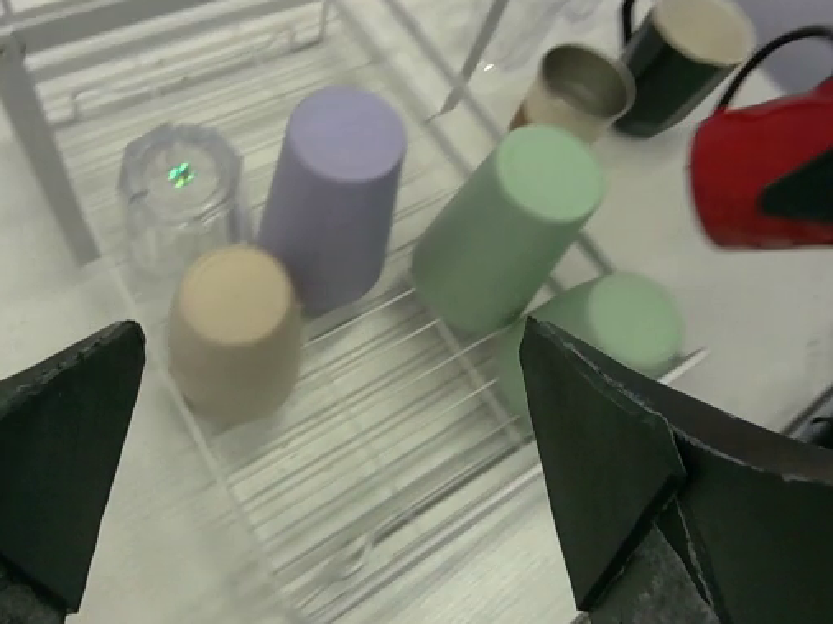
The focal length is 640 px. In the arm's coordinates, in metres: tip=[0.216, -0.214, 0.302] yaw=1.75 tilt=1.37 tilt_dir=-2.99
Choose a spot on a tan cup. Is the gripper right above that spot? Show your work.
Tan cup: pixel (232, 313)
Where the gripper would land: (271, 532)
Offset right in the picture: about -0.029 m
Offset up in the picture: about 0.074 m
Picture right, in the arm's axes = (cos(yaw), sin(yaw)) = (cos(1.75), sin(1.75)) = (-0.178, 0.984)
Picture up, in the arm's axes = (-sin(yaw), cos(yaw)) = (-0.984, -0.178)
Move = offset right * picture right + offset up * picture up = -0.029 * (-0.178, 0.984) + 0.074 * (-0.984, -0.178) = (-0.068, -0.042) m
Goal = tip + move = (0.216, -0.214) + (-0.068, -0.042) = (0.148, -0.256) m
Distance to move = sqrt((-0.068)^2 + (-0.042)^2) = 0.080 m
Lined up (within 0.02 m)? 0.080 >= 0.02, so no
